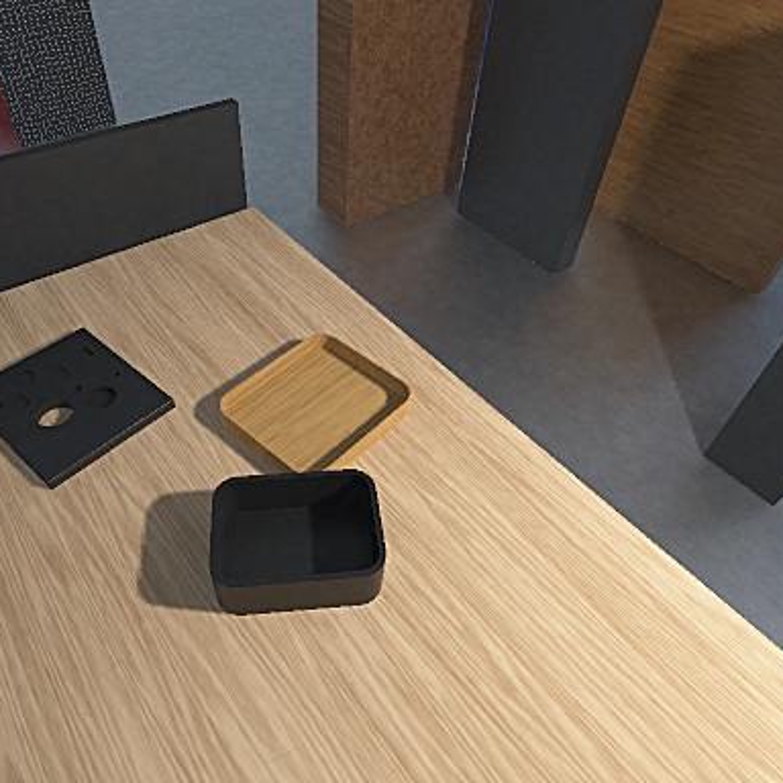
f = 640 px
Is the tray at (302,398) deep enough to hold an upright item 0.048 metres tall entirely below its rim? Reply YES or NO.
NO
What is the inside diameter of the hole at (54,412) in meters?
0.043
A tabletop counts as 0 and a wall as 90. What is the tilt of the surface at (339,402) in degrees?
0
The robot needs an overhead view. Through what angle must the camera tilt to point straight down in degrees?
44
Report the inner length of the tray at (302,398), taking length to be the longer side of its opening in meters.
0.189
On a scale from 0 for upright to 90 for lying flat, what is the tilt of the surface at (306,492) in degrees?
0
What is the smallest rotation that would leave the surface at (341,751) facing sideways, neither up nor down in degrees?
90
